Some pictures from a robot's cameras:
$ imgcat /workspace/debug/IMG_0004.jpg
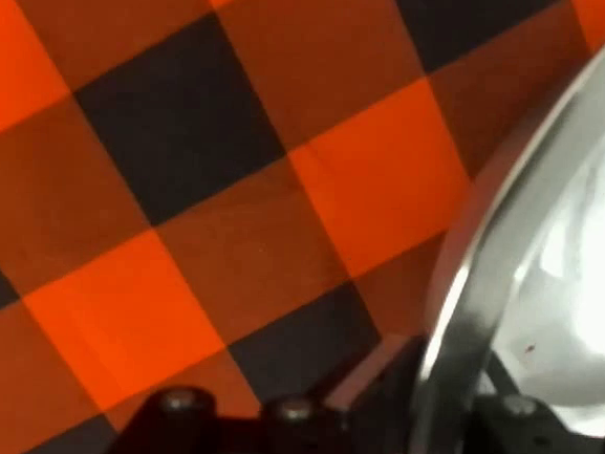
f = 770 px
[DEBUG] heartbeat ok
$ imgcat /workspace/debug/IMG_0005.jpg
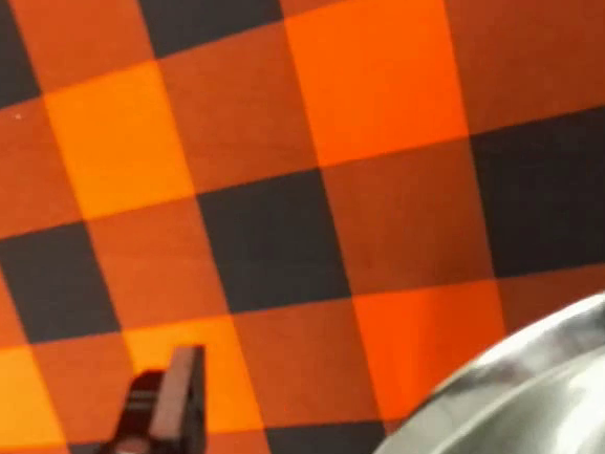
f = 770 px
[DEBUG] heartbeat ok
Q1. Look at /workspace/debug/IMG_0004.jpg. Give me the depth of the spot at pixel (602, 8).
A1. Somewhere near 20.9 centimetres.

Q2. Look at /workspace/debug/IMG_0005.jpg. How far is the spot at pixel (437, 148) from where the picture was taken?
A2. Approximately 21.4 centimetres.

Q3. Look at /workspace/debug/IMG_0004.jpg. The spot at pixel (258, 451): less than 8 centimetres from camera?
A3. Nope.

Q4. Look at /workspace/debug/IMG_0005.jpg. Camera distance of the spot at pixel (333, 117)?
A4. The depth is 22.0 centimetres.

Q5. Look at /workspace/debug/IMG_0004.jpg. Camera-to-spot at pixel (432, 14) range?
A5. It's about 20.3 centimetres away.

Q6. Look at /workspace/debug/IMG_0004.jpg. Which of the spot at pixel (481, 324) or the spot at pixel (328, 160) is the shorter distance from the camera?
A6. I'd say the spot at pixel (481, 324).

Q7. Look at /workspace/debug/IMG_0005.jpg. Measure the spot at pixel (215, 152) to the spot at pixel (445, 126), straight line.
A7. Around 6.8 centimetres, point to point.

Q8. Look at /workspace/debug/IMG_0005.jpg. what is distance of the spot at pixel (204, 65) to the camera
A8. Depth: 22.6 centimetres.

